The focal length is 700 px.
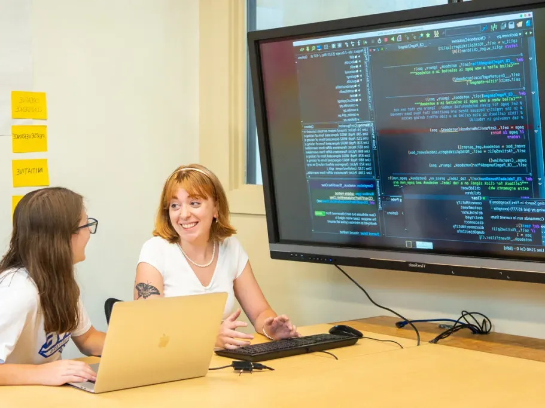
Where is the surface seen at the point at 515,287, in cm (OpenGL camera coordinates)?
(77, -27, -224)

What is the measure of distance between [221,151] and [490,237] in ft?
4.40

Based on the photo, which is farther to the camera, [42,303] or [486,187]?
[486,187]

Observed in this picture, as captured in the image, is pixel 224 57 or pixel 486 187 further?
pixel 224 57

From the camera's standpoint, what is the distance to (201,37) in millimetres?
3141

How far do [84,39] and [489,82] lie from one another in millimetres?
1607

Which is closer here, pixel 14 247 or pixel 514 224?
pixel 14 247

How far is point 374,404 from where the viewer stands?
143 centimetres

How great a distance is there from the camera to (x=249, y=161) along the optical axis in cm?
306

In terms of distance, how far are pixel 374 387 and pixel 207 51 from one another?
1960mm

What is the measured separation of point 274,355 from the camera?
73.7 inches

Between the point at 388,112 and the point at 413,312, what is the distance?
0.74 m

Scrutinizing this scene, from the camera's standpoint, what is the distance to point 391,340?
214 centimetres

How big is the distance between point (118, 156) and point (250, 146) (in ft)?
1.86

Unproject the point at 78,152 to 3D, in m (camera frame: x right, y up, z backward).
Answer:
(-0.77, 0.21, -2.77)

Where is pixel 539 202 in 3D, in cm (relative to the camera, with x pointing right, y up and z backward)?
(76, 1, -200)

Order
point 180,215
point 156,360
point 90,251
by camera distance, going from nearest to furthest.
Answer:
point 156,360 < point 180,215 < point 90,251

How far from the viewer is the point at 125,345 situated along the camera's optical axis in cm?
146

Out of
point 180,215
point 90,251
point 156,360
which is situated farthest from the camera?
point 90,251

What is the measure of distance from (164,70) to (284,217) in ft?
3.18

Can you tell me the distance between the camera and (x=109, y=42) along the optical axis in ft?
9.41

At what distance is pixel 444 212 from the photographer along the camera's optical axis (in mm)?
2171

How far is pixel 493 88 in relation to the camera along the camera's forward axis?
2.02m
